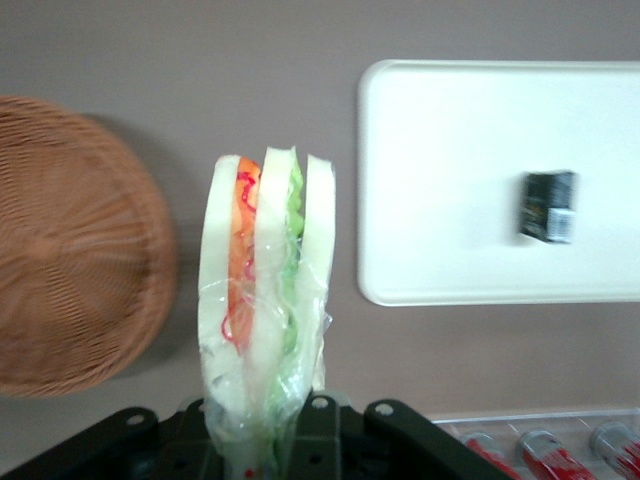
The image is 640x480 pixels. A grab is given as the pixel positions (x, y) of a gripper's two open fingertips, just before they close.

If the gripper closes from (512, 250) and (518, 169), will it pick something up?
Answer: No

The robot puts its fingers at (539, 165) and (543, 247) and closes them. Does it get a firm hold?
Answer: Yes

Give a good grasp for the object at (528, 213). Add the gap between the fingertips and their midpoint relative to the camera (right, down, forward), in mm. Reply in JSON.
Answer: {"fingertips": [[536, 245], [552, 166]], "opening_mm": 86, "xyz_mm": [239, -42, 417]}

